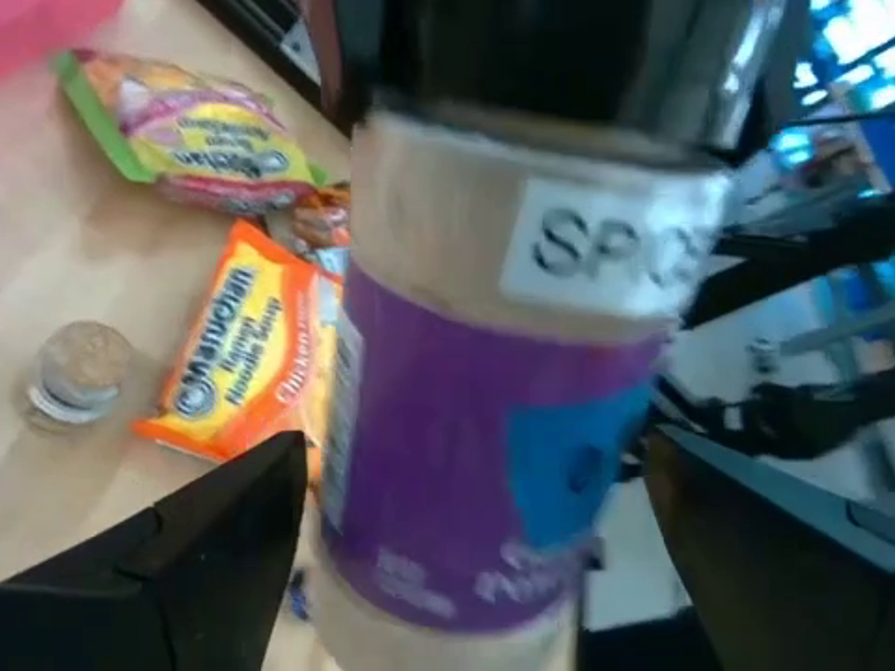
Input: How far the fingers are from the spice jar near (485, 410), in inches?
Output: The spice jar near (485, 410) is located 1.5 inches from the end effector's fingertips.
